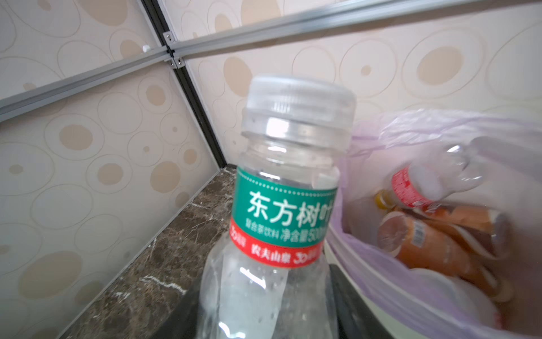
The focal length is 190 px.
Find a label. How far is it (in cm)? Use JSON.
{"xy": [281, 215], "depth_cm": 6.5}
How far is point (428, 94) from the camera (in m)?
0.35
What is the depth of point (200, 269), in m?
0.49
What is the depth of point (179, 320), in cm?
6.6
